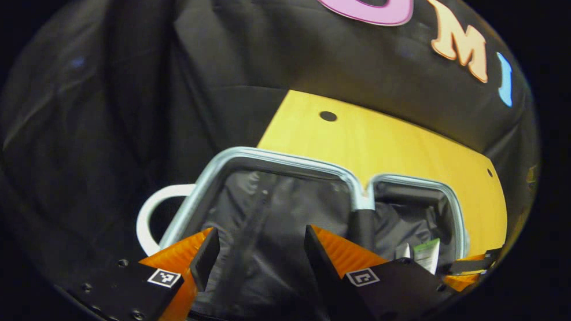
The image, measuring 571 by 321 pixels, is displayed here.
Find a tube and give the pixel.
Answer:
(427, 254)

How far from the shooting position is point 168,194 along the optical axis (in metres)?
0.23

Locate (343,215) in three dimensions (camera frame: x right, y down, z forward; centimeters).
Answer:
(8.9, 9.2, 25.6)

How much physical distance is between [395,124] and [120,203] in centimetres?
90.8

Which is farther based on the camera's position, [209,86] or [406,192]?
[209,86]

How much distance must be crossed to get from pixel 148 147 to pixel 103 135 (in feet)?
0.57

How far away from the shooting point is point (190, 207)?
21.9cm

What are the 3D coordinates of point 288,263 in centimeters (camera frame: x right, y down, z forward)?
(0.9, 16.0, 21.8)

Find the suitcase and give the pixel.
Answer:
(291, 161)

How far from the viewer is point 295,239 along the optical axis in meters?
0.24

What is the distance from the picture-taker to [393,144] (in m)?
0.48

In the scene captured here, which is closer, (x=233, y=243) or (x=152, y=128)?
(x=233, y=243)

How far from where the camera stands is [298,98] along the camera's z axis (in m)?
0.57

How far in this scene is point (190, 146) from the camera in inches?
25.88

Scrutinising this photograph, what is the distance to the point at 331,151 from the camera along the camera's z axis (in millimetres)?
439

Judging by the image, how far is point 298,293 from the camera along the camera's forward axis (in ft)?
0.62

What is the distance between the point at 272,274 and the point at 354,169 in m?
0.31

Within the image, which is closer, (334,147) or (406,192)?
(406,192)

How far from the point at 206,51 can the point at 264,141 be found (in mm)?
421
